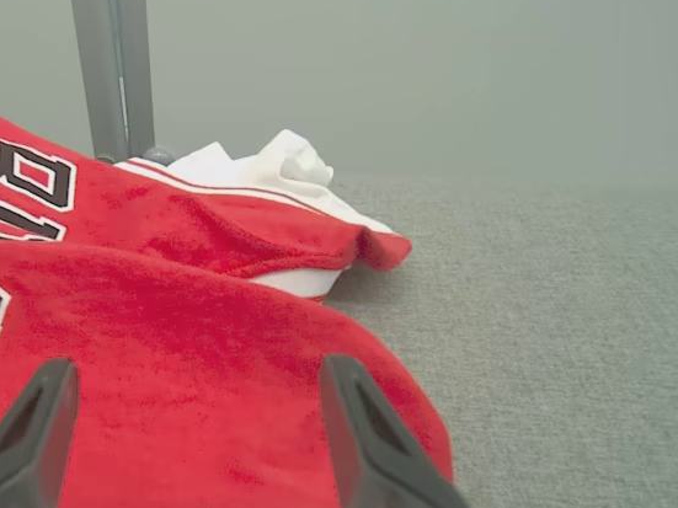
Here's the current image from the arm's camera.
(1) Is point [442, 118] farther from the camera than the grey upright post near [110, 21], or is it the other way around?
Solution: Point [442, 118]
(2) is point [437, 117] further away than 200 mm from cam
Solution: Yes
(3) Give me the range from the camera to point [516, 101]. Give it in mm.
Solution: 557 mm
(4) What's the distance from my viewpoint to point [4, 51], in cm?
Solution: 47.0 cm
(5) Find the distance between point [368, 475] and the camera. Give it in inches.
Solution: 3.3 in
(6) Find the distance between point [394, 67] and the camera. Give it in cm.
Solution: 52.7 cm
